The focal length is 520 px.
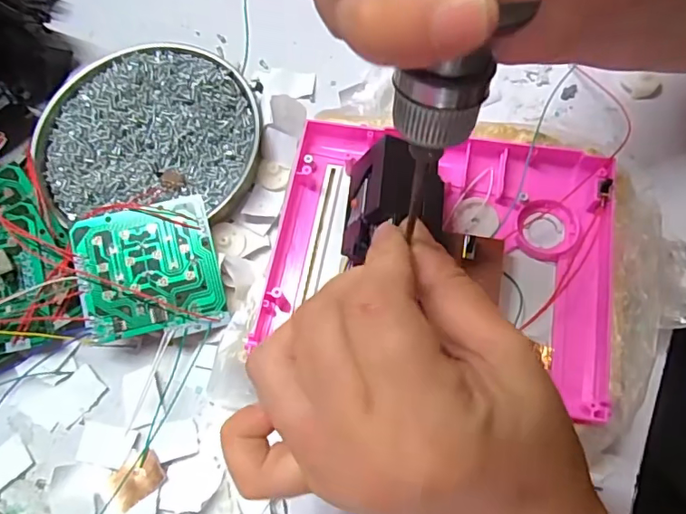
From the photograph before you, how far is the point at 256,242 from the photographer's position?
309 millimetres

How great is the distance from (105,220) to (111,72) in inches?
4.46

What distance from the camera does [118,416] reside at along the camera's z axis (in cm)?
28.1

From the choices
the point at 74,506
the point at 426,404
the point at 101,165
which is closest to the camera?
the point at 426,404

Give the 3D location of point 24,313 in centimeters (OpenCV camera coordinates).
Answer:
(-16.8, 3.0, 27.6)

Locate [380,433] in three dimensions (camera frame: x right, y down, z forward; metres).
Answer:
(0.010, 0.048, 0.141)

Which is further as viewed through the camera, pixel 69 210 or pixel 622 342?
pixel 69 210

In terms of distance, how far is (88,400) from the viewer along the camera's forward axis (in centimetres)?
28.5

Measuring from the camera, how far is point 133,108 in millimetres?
331

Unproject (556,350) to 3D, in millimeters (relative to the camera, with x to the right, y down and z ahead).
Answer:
(101, 44, 248)

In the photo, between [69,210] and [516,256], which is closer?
[516,256]

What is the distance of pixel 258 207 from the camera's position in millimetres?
314

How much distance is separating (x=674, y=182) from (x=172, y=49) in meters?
0.32

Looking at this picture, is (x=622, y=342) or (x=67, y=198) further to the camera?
(x=67, y=198)

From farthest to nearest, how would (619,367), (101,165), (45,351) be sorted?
(101,165) > (45,351) > (619,367)

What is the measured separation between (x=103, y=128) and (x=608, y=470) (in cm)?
34.2

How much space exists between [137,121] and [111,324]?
0.13 meters

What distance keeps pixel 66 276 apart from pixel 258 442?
0.16 meters

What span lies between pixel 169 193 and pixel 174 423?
13.2 cm

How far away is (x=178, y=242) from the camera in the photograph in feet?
0.94

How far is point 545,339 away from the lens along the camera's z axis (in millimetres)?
252

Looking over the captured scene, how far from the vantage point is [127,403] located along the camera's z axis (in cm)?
28.3

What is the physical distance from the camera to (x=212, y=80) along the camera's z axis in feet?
1.08
